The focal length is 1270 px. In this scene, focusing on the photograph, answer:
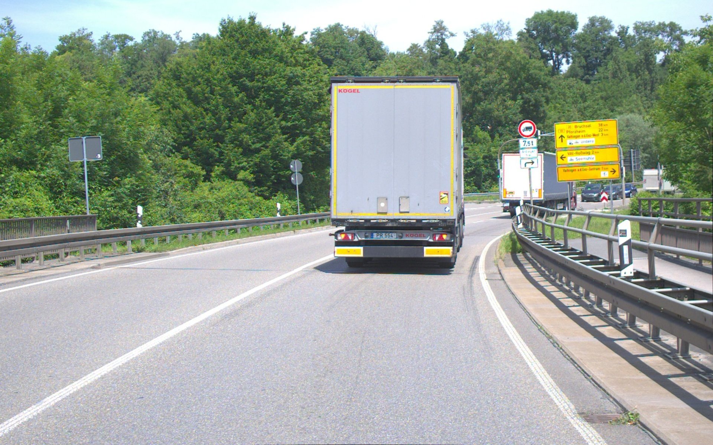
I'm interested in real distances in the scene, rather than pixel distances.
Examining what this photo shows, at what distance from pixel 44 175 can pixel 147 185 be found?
222 inches

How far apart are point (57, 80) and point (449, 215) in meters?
18.2

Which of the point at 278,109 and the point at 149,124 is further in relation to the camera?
the point at 278,109

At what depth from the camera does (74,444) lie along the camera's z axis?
26.2 ft

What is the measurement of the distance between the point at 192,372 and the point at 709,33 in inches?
1343

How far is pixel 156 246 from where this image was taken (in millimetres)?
33437

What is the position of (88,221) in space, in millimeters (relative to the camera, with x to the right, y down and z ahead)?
(-6589, 89, 31547)

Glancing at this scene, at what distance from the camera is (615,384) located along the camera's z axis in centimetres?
1021

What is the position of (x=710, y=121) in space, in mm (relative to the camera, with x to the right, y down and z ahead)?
(10055, -2712, 35854)

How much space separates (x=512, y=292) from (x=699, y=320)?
1128cm

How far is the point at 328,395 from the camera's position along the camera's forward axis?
32.5ft

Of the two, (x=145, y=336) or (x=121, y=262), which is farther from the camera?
(x=121, y=262)

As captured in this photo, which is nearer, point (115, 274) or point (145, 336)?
point (145, 336)

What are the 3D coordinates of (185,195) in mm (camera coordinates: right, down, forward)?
(-6230, -831, 46940)

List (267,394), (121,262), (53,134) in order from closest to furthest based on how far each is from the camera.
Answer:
(267,394), (121,262), (53,134)

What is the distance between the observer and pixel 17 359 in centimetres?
1193

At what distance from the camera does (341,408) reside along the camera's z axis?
9.23 metres

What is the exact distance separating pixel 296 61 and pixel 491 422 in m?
60.7

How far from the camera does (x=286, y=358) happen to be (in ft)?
39.7

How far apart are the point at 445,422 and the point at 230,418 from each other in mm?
1492

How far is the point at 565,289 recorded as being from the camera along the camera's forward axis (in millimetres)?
19963

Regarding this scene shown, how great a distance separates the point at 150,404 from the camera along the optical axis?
31.2 ft

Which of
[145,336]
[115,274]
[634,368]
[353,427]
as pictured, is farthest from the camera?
[115,274]
